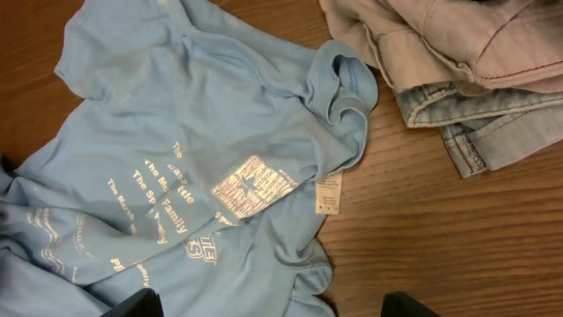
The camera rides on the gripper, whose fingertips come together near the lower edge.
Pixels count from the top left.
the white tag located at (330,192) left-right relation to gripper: right
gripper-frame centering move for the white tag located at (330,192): 52 millimetres to the right / 58 millimetres down
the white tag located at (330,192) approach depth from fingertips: 196 millimetres
